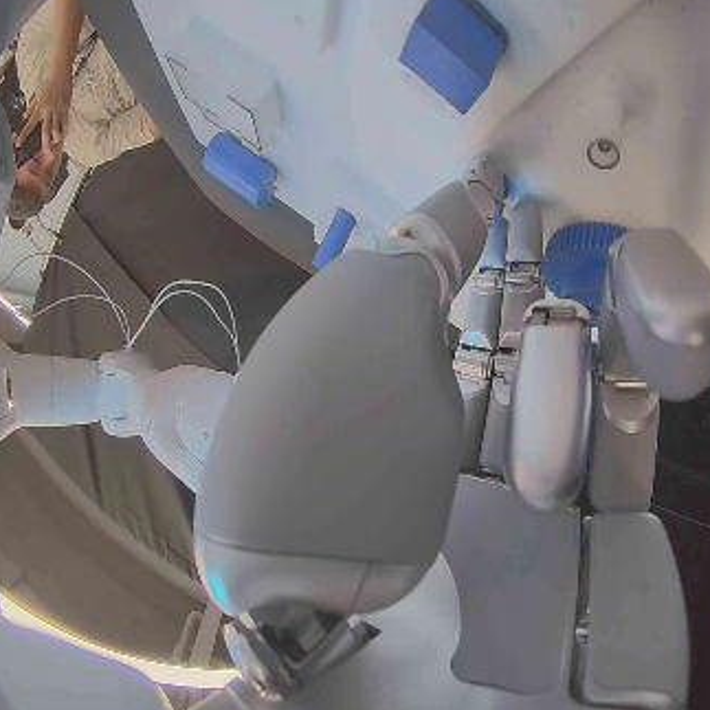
1. Tell me by how much the spot at pixel 291,218 is farther from the camera than the spot at pixel 308,126.
About 8.7 inches.
2. Please determine how far apart the spot at pixel 214,341 and the spot at pixel 308,126 are.
About 46.8 inches, straight-line.
3. Please compare the spot at pixel 214,341 and the spot at pixel 390,1 and say which is nearer to the camera.
The spot at pixel 390,1 is closer to the camera.
4. camera to the spot at pixel 526,161 longer than camera to the spot at pixel 440,84?
Yep.
5. Estimate how far from the lens the spot at pixel 581,121 is.
It's roughly 2.4 inches from the lens.
